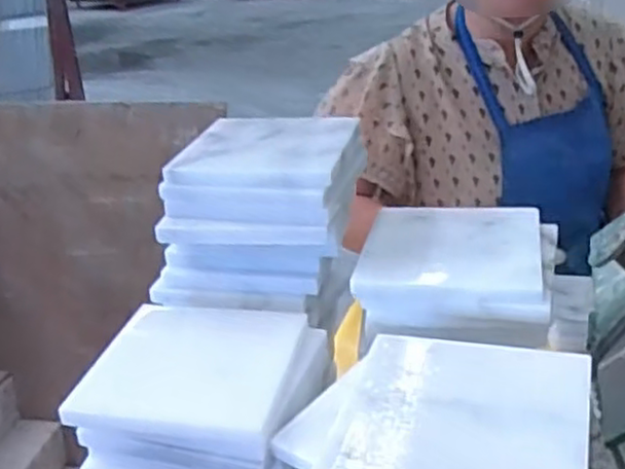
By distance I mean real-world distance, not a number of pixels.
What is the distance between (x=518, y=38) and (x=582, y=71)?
0.464 ft

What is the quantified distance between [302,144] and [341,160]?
29mm

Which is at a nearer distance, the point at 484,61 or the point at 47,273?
the point at 484,61

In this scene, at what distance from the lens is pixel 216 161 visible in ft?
1.443

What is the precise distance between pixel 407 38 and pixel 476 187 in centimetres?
22.8

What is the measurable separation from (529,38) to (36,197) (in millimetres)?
1002

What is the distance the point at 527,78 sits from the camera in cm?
97.2

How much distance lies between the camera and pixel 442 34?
1.023 meters

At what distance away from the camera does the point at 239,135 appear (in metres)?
0.474

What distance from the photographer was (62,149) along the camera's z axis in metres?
1.455

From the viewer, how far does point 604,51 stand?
1059 mm

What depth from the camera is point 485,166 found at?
3.315 feet

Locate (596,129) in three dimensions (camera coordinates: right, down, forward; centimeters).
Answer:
(39.8, -14.8, 104.2)

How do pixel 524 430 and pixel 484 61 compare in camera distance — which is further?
pixel 484 61

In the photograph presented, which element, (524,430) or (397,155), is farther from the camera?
(397,155)

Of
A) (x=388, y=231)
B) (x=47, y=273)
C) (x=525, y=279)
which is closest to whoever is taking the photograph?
(x=525, y=279)

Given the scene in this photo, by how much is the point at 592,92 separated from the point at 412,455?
88.0cm

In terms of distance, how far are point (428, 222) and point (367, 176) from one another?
58.2cm

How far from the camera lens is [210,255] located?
18.07 inches

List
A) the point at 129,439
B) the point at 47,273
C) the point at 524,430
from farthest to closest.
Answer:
1. the point at 47,273
2. the point at 129,439
3. the point at 524,430

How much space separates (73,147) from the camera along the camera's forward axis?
4.774 ft

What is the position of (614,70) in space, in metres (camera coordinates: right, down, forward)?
(0.431, -0.234, 1.064)

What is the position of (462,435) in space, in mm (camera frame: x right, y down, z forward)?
(60, 81, 298)
